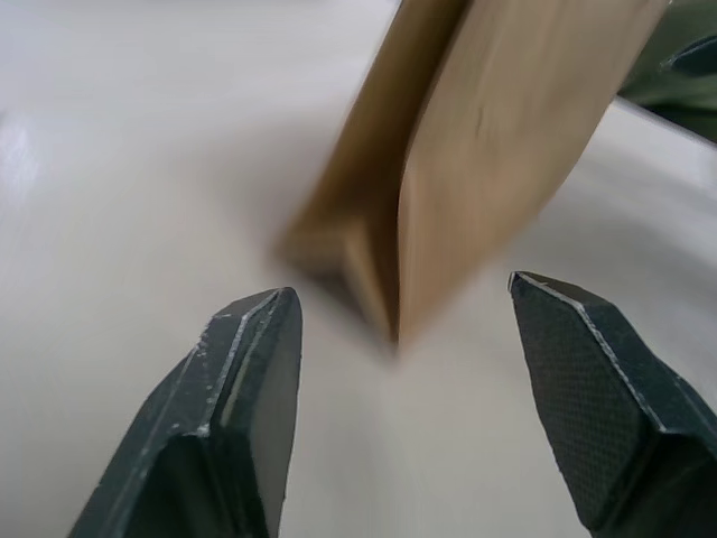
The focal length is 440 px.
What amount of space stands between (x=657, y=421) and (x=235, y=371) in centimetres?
5.7

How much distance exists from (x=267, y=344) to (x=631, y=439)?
0.177 feet

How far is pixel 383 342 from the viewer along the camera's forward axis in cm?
16.9

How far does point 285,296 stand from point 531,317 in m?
0.051

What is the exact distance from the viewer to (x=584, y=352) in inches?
2.75

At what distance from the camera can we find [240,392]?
61 millimetres

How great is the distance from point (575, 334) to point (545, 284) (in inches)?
0.64

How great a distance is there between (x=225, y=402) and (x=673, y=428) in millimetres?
58

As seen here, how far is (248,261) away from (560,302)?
5.30 inches

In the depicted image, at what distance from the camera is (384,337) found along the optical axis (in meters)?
0.171

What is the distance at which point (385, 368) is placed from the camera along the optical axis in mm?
161

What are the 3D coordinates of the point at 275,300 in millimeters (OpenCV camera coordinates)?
(-16, 6, 82)

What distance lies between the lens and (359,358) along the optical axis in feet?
0.529

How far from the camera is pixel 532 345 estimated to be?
0.304 feet

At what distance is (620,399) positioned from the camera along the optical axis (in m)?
0.062

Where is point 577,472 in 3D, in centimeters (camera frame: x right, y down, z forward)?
(3.6, 3.4, 7.3)

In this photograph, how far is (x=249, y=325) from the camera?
7.3 cm

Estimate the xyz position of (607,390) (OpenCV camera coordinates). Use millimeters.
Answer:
(36, 18, 64)
